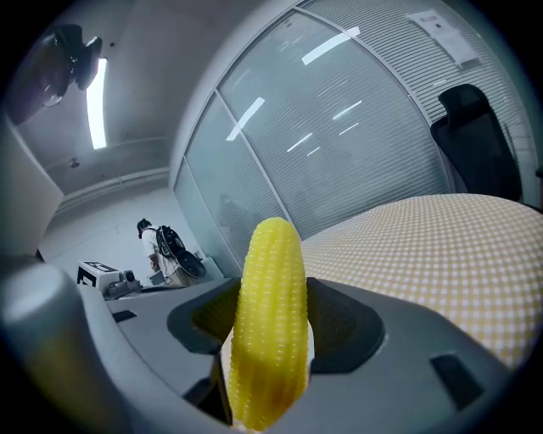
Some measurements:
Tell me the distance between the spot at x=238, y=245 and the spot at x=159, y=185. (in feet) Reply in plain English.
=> Somewhere around 7.7ft.
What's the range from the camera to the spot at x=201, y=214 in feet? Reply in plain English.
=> Depth: 5.8ft.
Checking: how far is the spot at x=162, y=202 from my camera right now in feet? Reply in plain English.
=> Looks like 7.0ft.
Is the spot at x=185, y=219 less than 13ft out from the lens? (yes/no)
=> Yes.
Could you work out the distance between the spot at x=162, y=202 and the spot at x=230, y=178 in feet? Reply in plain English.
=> About 6.7ft, straight-line.
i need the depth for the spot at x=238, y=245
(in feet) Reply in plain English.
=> The camera is 4.9ft from the spot at x=238, y=245.
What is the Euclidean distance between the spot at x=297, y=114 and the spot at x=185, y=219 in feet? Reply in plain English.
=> Roughly 8.4ft.
